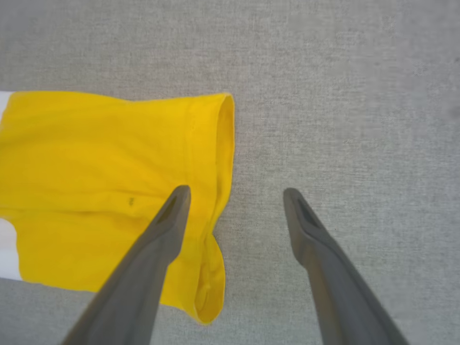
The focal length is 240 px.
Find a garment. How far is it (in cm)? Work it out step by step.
Pixel: (56, 166)
Edge pixels: (73, 289), (77, 93)
Size in pixels = √((77 − 73)² + (289 − 93)²) = 196 px
Real size ≈ 12.6 cm
Depth = focal length × real size ÷ size in pixels = 240 × 12.6 ÷ 196 = 15.4 cm
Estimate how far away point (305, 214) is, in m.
0.089
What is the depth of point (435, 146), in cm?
14.2
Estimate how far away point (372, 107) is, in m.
0.144
